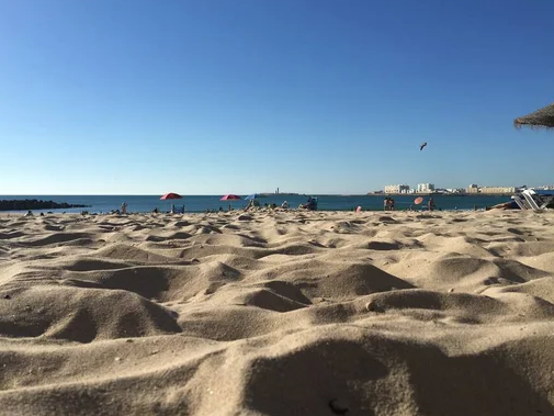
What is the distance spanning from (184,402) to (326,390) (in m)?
0.35

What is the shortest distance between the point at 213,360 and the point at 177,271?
1285 mm

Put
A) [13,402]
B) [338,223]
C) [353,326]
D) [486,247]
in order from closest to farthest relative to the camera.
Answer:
[13,402], [353,326], [486,247], [338,223]

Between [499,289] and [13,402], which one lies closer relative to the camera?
[13,402]

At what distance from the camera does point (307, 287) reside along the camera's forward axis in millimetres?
2210

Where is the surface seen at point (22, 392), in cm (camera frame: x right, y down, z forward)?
(-61, 44, 107)

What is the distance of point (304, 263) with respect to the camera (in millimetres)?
2553

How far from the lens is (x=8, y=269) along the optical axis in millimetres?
2532

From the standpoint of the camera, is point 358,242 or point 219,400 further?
point 358,242

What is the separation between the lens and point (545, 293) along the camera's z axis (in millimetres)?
2040

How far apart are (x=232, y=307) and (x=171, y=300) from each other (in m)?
0.50

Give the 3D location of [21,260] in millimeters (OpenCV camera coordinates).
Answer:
(-1663, 344, 2910)

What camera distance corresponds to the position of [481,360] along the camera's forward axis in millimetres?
1279

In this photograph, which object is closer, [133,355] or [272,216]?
[133,355]

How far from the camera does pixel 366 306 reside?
185cm

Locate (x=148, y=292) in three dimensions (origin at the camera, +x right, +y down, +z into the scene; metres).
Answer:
(-0.64, 0.43, 2.25)

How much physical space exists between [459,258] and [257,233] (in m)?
2.34

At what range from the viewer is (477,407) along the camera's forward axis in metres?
1.13

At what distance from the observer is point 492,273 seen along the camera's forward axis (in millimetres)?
2409

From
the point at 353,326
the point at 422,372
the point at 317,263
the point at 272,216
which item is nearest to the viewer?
the point at 422,372

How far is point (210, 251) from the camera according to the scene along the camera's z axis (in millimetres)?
3190

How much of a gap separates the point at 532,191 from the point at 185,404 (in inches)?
416

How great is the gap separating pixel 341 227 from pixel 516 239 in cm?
177
